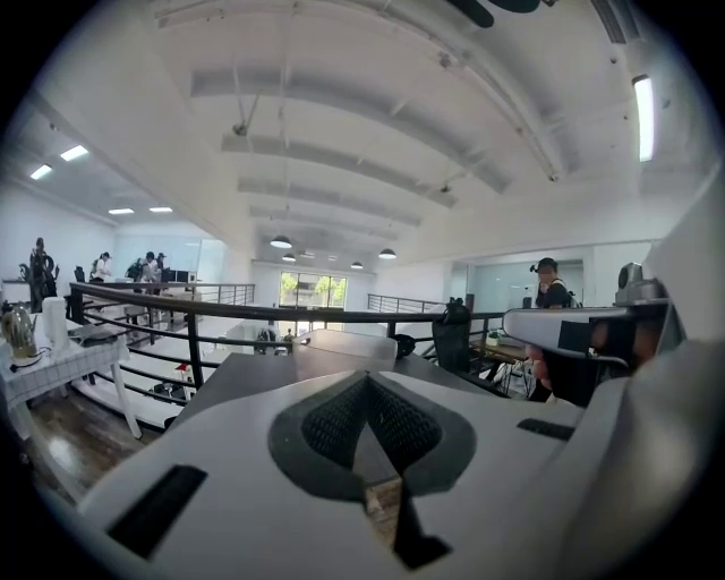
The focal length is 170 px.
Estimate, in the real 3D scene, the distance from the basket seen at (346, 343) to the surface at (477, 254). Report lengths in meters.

4.31

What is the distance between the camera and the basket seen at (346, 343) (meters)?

0.76

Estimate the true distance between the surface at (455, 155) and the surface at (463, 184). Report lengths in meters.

1.08

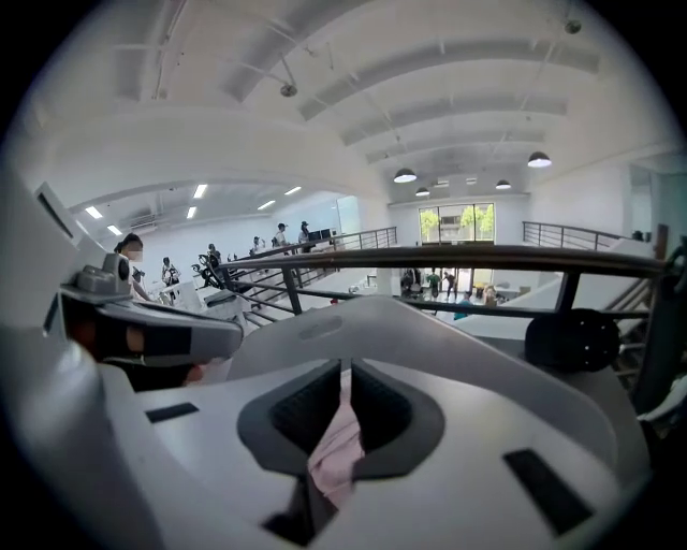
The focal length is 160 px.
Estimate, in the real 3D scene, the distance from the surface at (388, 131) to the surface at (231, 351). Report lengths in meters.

4.74

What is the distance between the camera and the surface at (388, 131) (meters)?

3.04

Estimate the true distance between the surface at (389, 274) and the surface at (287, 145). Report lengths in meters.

6.45

